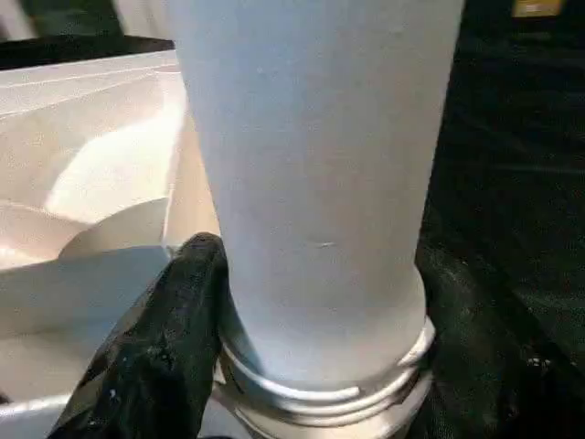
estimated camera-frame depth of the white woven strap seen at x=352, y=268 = white woven strap not visible
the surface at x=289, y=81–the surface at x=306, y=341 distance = 5.0 cm
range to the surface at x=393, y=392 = 7.7 cm
